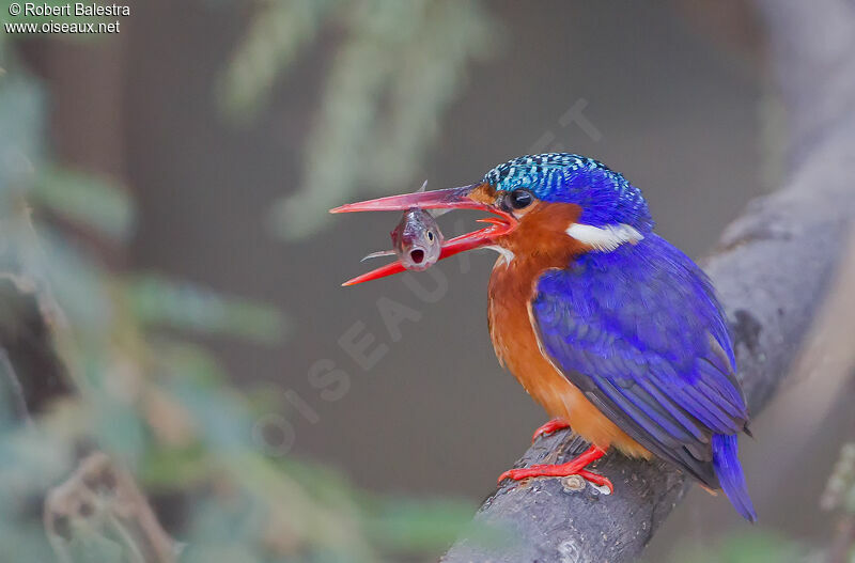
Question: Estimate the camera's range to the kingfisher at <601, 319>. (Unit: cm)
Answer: about 28.9 centimetres

